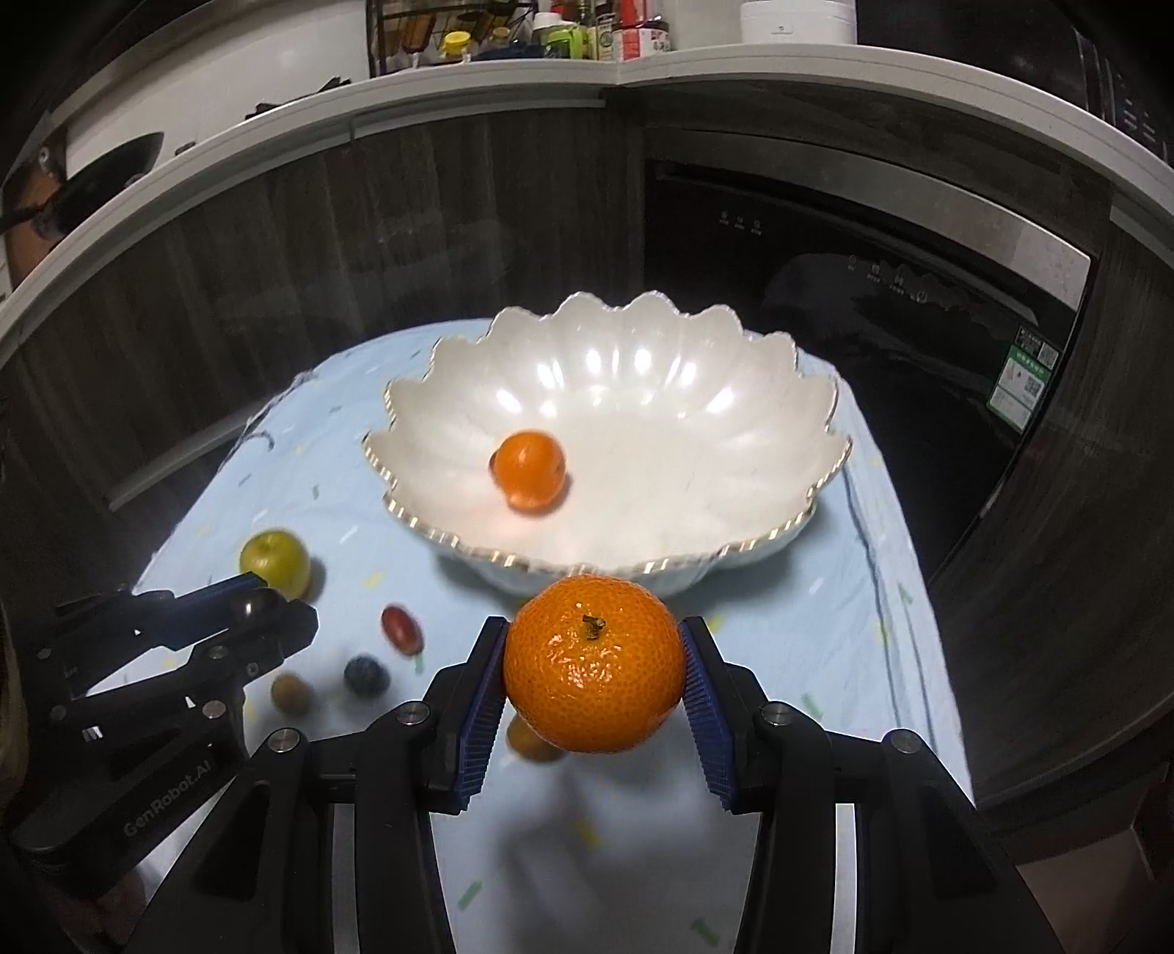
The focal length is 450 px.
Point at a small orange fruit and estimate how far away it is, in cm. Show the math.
Pixel: (529, 470)
Edge pixels: (496, 485), (565, 461)
Size in pixels = √((565 - 496)² + (485 - 461)²) = 73 px
Physical size ≈ 4.2 cm
Distance from the camera = focal length × physical size / size in pixels = 450 × 4.2 / 73 = 25.9 cm
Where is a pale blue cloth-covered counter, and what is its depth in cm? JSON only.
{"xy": [808, 617], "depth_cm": 21.0}
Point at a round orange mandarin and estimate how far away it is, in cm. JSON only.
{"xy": [593, 663], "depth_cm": 9.1}
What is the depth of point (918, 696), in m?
0.168
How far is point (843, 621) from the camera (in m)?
0.205
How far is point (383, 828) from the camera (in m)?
0.048
